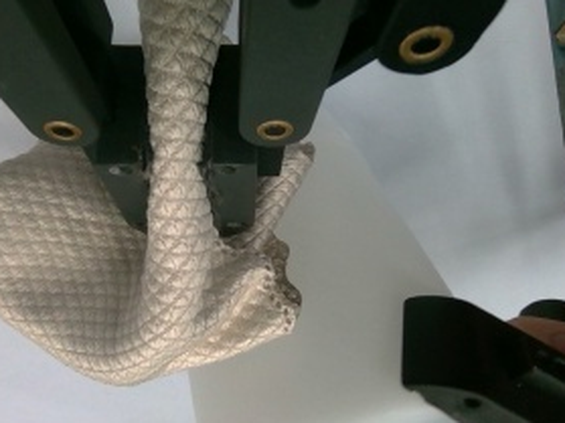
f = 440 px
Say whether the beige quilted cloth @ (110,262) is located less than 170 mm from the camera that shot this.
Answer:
Yes.
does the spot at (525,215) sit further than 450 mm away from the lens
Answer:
No.
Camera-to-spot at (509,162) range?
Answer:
Approximately 252 mm.
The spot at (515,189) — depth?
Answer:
Approximately 271 mm.
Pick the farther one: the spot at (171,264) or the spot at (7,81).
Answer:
The spot at (171,264).
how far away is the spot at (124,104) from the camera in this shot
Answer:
Approximately 74 mm.
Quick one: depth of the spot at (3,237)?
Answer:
Approximately 89 mm.
